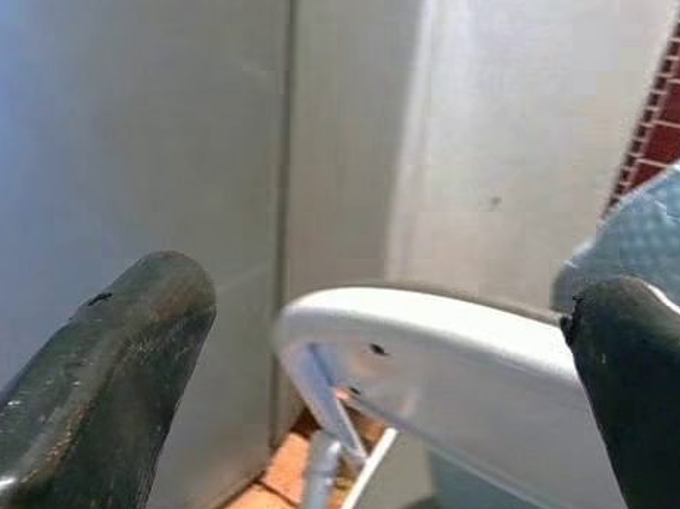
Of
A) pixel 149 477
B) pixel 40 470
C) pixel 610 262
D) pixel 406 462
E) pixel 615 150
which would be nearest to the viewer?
pixel 40 470

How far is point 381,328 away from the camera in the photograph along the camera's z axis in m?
0.25

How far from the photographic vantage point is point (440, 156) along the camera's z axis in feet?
2.96

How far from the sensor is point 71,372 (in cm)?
6.5

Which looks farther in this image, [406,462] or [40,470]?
[406,462]

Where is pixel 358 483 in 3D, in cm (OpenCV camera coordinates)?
(1.6, 20.3, 52.3)

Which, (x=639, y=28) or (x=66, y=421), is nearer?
(x=66, y=421)

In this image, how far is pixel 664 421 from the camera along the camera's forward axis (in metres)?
0.08

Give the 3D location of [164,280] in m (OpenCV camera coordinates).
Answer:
(-0.026, 0.004, 0.089)

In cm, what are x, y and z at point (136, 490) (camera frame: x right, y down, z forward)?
(-2.7, 3.1, 7.7)

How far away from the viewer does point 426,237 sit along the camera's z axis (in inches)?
38.06

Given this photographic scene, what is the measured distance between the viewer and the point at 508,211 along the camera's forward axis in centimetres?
88.7

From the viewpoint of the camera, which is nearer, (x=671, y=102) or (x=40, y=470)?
(x=40, y=470)

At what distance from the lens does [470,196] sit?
90.5 centimetres

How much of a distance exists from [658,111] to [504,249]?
0.28 m

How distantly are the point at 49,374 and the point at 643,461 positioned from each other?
7.7 centimetres

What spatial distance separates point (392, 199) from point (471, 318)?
2.440 ft

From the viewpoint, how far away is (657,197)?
22.7cm

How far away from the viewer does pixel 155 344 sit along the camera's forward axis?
79 mm

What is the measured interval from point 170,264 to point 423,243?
0.90 m

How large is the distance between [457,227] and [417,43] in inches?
10.92

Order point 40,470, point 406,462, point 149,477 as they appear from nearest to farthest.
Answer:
point 40,470 → point 149,477 → point 406,462
